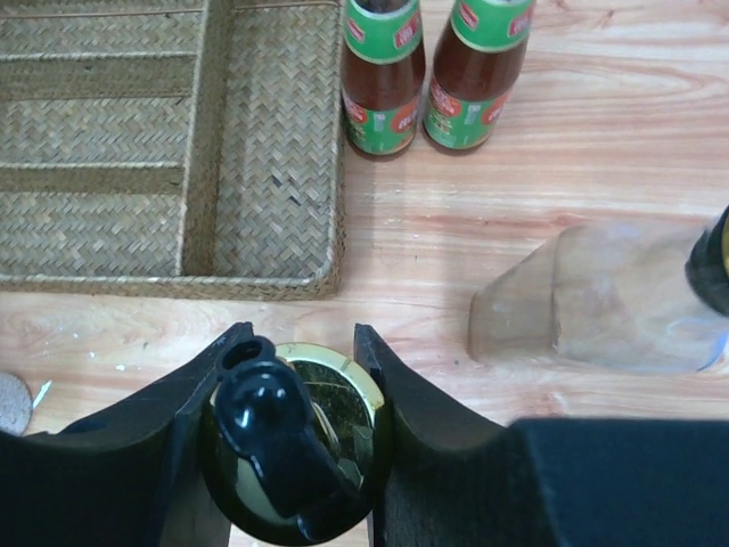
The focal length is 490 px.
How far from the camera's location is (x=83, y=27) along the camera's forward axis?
1.363 feet

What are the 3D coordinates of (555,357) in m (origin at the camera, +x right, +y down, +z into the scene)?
(0.074, 0.033, 0.197)

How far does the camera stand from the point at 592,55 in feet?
1.30

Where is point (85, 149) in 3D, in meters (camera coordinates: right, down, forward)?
(-0.237, -0.105, 0.395)

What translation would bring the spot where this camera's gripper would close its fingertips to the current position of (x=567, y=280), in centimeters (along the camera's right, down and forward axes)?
(9.0, -1.6, 3.1)

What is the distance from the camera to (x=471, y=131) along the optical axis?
343mm

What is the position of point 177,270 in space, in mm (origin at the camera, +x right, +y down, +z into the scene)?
(-123, -2, 313)

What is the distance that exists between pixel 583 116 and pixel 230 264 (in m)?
0.29

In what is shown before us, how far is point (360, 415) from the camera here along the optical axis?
9.7 centimetres

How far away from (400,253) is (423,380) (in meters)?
0.28

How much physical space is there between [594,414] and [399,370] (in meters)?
0.30

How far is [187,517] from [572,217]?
0.36 metres

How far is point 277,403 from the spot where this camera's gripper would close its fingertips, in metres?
0.07

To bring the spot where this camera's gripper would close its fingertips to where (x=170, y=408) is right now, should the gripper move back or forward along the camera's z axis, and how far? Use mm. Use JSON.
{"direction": "back", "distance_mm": 68}

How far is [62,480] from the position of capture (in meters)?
0.04

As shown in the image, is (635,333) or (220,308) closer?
(635,333)

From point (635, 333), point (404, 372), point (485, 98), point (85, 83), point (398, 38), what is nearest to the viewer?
point (404, 372)

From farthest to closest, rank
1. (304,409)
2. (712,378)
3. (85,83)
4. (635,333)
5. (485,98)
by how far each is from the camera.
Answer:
(85,83) → (712,378) → (485,98) → (635,333) → (304,409)

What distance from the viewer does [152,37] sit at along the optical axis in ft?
1.35

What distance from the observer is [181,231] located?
0.32 metres

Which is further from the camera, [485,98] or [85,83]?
[85,83]

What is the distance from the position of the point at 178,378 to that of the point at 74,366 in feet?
1.09

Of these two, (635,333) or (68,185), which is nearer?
(635,333)

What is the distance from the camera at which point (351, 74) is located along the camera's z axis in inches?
11.14

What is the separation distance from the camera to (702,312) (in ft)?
0.45

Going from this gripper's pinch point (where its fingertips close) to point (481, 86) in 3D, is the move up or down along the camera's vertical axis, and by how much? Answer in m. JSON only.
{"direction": "up", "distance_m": 0.128}

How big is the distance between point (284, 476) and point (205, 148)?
0.32 metres
